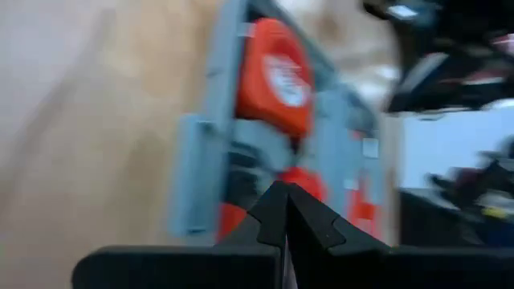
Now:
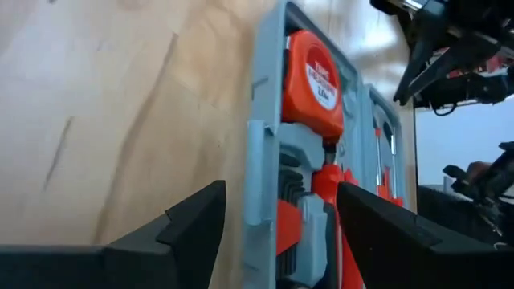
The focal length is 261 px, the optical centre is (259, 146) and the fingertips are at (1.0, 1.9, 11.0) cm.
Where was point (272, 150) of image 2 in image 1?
[211, 149]
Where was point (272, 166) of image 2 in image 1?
[211, 167]
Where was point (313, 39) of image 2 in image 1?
[282, 29]
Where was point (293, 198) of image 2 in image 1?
[243, 203]
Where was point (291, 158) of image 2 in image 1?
[248, 158]
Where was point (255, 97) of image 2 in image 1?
[207, 88]
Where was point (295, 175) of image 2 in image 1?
[251, 177]
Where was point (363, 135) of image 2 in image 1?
[337, 137]
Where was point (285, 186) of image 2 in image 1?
[233, 190]
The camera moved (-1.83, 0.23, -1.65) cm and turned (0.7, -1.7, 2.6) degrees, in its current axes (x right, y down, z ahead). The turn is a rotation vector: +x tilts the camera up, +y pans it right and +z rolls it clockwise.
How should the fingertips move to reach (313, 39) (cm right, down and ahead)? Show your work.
Match in image 1: (282, 29)
Lens distortion: small
Without the rotation = (282, 29) rotated by (-0.7, 1.7, -2.6) degrees = (284, 31)
Disparity in x = 284 - 313 = -29 px
Pixels from centre = 284 - 259 = 25 px
Depth = (focal length * move right - pixels from centre * move ahead) / disparity = (261 * (-1.83) - 25 * (-1.65)) / (-29) = (-477.63 - (-41.25)) / (-29) = -436.38 / (-29) = 15.0 cm
Right of the camera = (x - centre x) * depth / focal length = (313 - 259) * 15.0 / 261 = 3.1 cm
Down from the camera = (y - centre y) * depth / focal length = (39 - 146) * 15.0 / 261 = -6.1 cm
Offset = (right, down, depth) - fingertips = (3.1, -6.1, 15.0) - (1.0, 1.9, 11.0) = (2.1, -8.0, 4.0) cm
Between the fingers? no
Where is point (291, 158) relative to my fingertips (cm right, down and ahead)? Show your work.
Match in image 1: (248, 158)
Lens distortion: small
Without the rotation = (248, 158) rotated by (-0.7, 1.7, -2.6) degrees = (256, 161)
Disparity in x = 256 - 291 = -35 px
Pixels from centre = 256 - 259 = -3 px
Depth = (focal length * move right - pixels from centre * move ahead) / disparity = (261 * (-1.83) - (-3) * (-1.65)) / (-35) = (-477.63 - 4.95) / (-35) = -482.58 / (-35) = 13.8 cm
Right of the camera = (x - centre x) * depth / focal length = (291 - 259) * 13.8 / 261 = 1.7 cm
Down from the camera = (y - centre y) * depth / focal length = (158 - 146) * 13.8 / 261 = 0.6 cm
Offset = (right, down, depth) - fingertips = (1.7, 0.6, 13.8) - (1.0, 1.9, 11.0) = (0.7, -1.3, 2.8) cm
Between the fingers? no
